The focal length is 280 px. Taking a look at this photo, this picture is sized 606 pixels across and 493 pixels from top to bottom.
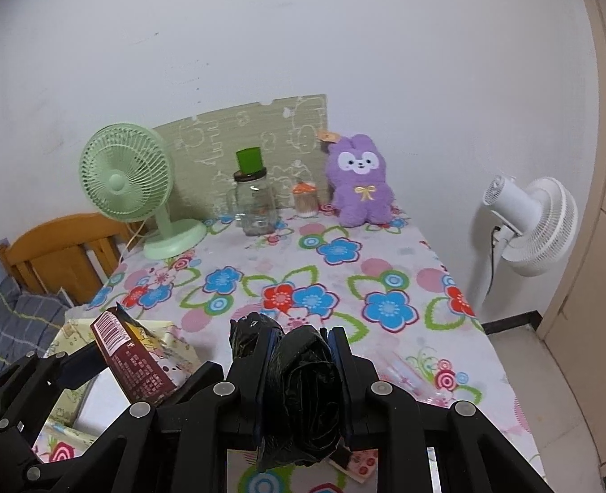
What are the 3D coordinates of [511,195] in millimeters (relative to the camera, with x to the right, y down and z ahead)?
(506, -135, 523)

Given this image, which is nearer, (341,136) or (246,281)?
(246,281)

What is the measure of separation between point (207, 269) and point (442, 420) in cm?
50.6

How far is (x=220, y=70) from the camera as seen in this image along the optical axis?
21.14 inches

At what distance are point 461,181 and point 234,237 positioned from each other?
637 mm

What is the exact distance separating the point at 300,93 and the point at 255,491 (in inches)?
27.97

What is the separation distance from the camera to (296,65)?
54.1 cm

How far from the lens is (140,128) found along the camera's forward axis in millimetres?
411

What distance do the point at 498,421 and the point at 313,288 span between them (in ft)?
1.07

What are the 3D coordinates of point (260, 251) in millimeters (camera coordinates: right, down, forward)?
(-84, 9, 548)

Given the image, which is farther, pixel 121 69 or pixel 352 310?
pixel 121 69

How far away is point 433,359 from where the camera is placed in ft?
0.94

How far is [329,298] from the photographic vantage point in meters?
0.40

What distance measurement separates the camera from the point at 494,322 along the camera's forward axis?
3.332 ft

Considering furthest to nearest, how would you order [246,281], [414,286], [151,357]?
[246,281], [414,286], [151,357]

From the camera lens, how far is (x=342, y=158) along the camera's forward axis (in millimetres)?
587

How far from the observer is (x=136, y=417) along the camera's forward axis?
56 millimetres

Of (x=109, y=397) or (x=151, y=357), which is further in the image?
(x=109, y=397)

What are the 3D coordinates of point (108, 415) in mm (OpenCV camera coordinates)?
(-249, 210, 236)

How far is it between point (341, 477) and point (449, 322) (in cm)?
24.5

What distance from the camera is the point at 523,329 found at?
1.03 m

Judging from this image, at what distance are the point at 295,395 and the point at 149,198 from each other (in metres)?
0.52

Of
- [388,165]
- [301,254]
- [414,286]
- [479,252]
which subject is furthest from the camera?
[479,252]
